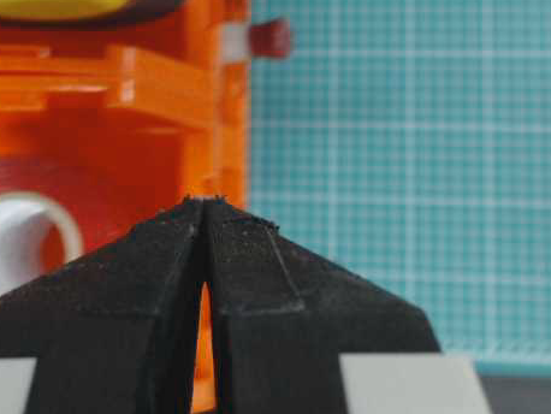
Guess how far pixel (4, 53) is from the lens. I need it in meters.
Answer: 0.224 m
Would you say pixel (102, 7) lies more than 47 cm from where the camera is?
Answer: no
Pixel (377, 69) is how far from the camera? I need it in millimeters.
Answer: 512 mm
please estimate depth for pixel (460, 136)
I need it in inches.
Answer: 19.9 in
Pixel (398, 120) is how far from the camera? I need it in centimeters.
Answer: 50.9 cm
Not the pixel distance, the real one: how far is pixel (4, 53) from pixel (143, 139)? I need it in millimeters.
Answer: 61 mm
